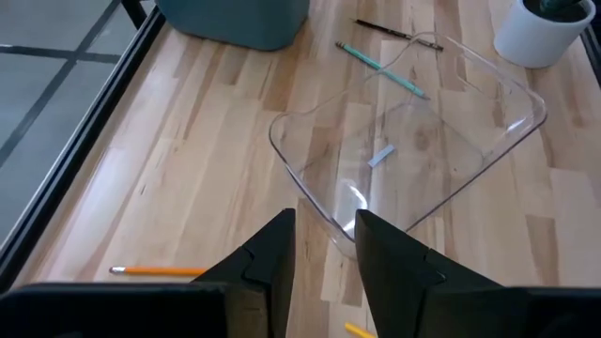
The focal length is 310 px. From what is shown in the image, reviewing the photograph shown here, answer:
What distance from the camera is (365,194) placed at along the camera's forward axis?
387mm

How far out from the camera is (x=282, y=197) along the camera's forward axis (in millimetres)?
392

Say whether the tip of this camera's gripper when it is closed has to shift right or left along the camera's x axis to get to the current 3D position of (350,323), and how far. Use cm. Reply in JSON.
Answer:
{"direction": "right", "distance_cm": 4.0}

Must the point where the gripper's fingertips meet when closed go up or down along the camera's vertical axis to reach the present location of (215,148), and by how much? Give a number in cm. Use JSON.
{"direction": "up", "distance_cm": 5.2}

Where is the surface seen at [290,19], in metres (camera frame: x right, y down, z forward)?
(-0.019, -0.242, 0.480)

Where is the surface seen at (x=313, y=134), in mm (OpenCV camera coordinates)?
(15, -53, 436)

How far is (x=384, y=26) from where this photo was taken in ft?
1.77

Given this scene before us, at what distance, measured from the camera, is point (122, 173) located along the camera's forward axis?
0.42 m

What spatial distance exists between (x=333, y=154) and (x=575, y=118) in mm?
343

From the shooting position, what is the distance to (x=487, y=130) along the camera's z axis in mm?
421

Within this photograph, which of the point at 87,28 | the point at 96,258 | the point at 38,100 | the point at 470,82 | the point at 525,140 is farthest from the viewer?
the point at 87,28

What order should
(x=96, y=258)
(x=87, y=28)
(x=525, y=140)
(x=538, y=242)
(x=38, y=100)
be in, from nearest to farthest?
(x=538, y=242)
(x=96, y=258)
(x=525, y=140)
(x=38, y=100)
(x=87, y=28)

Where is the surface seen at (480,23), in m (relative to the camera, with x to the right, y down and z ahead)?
(0.312, -0.261, 0.528)

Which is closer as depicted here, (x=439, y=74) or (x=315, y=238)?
(x=315, y=238)

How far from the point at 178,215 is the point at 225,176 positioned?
78 mm

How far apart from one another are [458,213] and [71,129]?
1978 mm

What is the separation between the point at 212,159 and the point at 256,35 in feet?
0.72

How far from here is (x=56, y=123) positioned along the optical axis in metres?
1.69

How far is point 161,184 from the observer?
412 mm

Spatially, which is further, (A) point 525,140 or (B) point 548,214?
(A) point 525,140

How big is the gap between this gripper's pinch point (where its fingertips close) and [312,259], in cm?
25.7

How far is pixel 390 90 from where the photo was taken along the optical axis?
0.47m

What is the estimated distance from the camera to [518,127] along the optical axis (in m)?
0.42

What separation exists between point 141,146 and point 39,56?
225.1cm

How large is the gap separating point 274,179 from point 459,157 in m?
0.25

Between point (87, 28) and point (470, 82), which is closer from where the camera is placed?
point (470, 82)

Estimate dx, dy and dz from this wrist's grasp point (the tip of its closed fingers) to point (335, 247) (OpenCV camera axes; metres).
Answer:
(0.029, 0.070, 0.248)
